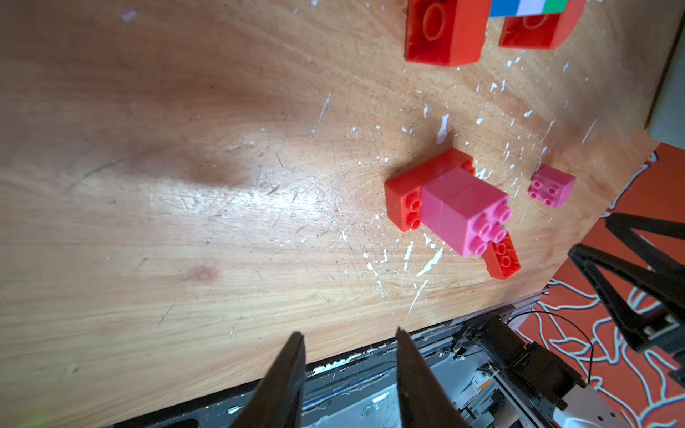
aligned with the pink brick at (465, 210) within 3cm? Reply YES or NO.
NO.
How far in front of the end effector tip, along its axis, is the pink brick at (465, 210)? Reply in plain English.
The fingertips would draw even with the pink brick at (465, 210) after a forward move of 5.6cm.
The red lego brick at (446, 24): nearer than 19cm to the end effector's fingertips? Reply YES or NO.
YES.
